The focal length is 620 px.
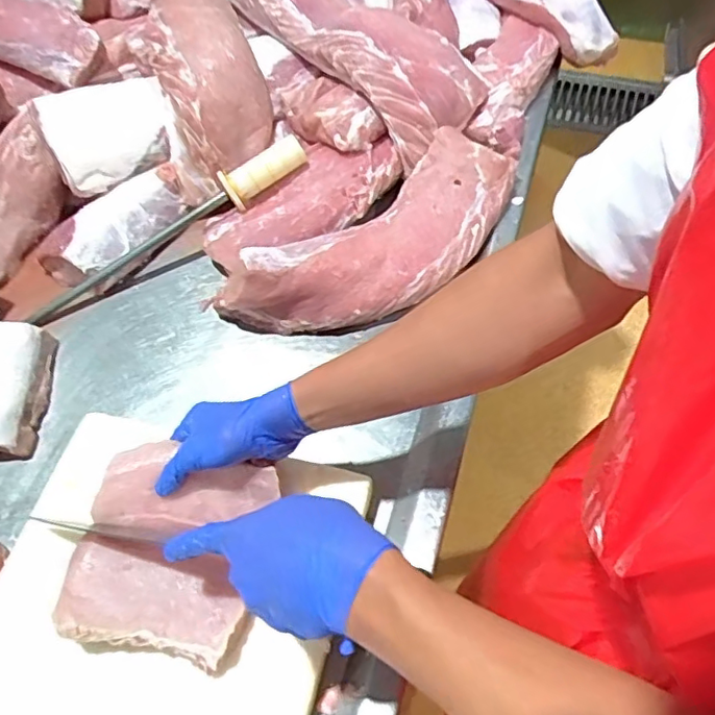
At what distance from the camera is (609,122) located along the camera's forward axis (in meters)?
1.837

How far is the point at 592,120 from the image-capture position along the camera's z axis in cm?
181.9

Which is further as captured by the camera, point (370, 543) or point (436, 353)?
point (436, 353)

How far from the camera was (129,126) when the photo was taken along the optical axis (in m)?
0.750

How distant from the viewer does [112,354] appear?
0.706 meters

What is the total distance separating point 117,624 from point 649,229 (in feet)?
1.559

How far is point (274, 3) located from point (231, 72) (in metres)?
0.099

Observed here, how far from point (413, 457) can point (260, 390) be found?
19.2cm

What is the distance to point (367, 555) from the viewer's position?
344 mm

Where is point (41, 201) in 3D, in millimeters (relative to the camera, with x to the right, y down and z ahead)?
(-401, -198, 785)

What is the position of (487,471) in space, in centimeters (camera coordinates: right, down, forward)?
(29.5, 25.9, 140.5)

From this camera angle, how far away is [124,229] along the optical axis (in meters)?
0.742

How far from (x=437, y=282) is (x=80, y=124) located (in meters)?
0.479

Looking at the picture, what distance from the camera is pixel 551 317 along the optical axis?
40.5 cm

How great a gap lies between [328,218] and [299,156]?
0.264 feet

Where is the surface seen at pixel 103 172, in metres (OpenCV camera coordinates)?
(-0.305, -0.223, 0.745)

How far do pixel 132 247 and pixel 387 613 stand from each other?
0.583 metres

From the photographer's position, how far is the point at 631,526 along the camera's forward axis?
29.8 centimetres

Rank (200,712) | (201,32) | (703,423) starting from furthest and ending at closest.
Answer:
(201,32)
(200,712)
(703,423)

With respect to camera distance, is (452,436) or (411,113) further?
(411,113)

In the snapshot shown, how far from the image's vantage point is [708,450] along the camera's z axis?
25.7cm

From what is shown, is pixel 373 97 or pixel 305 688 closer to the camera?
pixel 305 688

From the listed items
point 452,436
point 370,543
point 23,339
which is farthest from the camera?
point 23,339
